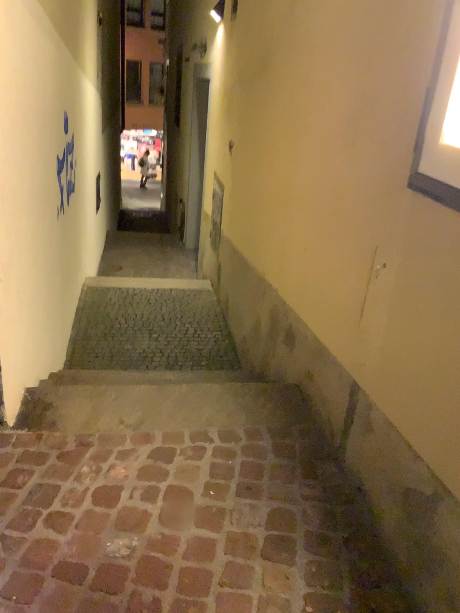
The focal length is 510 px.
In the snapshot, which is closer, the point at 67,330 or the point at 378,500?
the point at 378,500

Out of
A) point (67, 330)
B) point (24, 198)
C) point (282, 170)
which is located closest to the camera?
point (24, 198)

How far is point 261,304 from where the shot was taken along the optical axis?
3.23 m

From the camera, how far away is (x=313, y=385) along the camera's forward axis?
223 cm

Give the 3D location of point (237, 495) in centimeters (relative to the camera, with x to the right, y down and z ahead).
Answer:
(3, 66, 170)

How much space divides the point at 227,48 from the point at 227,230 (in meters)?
1.77

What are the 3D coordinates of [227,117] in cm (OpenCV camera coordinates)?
(-1, -170, 473)

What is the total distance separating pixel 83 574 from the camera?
1378 millimetres

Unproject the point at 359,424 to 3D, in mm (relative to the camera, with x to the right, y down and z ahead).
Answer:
(447, 426, 1742)

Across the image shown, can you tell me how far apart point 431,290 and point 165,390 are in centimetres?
145

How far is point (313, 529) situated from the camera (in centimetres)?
157

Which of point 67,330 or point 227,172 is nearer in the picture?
point 67,330

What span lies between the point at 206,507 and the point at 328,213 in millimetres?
1227

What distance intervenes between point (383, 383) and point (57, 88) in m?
2.71

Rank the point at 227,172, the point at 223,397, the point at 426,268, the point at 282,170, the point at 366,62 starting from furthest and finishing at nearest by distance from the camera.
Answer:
the point at 227,172, the point at 282,170, the point at 223,397, the point at 366,62, the point at 426,268

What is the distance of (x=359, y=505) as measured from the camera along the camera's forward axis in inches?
66.5

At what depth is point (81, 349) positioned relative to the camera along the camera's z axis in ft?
13.0

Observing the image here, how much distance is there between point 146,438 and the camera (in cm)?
199

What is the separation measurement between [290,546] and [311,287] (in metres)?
1.14

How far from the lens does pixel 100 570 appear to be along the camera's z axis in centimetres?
140

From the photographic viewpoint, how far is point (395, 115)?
1497 millimetres

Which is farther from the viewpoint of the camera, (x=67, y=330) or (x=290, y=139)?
(x=67, y=330)

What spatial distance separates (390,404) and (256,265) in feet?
6.54
